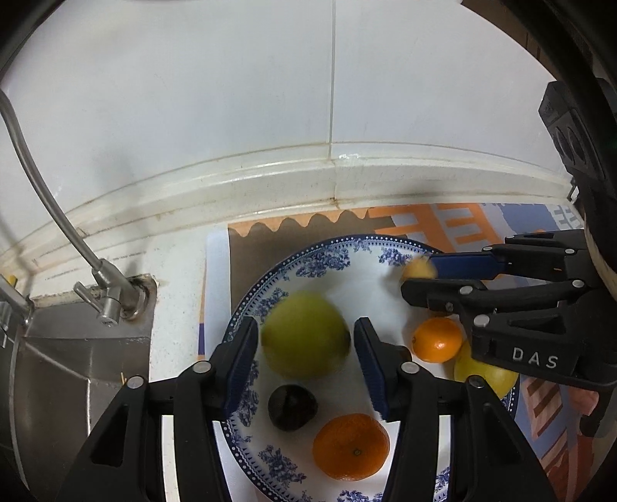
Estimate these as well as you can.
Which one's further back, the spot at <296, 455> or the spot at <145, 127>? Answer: the spot at <145, 127>
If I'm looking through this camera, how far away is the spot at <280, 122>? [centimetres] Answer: 18.1 cm
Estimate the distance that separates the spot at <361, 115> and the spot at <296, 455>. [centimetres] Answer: 26.6 cm
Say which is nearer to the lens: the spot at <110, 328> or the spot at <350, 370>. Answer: the spot at <350, 370>
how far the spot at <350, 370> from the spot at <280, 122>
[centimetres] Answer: 20.1 cm
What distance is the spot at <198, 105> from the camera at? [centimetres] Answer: 15.0 cm
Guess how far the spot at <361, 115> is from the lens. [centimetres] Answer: 18.6 cm
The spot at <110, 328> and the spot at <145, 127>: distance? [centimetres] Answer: 19.1 cm
